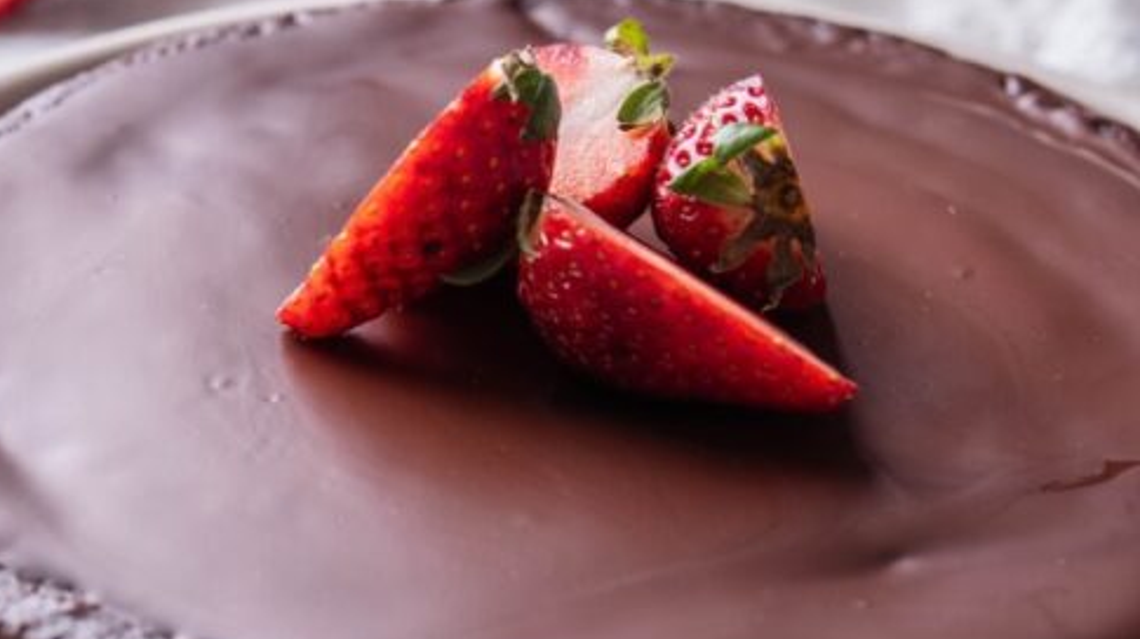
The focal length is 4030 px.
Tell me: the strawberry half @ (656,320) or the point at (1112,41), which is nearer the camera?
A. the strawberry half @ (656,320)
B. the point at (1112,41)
A. the strawberry half @ (656,320)

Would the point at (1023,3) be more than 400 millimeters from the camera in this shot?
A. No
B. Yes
B. Yes

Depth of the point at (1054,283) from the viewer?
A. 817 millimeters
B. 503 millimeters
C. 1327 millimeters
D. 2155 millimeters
B. 503 millimeters

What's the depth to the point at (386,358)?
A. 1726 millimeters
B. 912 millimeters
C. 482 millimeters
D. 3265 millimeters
C. 482 millimeters

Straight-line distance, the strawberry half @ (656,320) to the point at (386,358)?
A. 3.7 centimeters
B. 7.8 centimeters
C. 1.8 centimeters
A. 3.7 centimeters

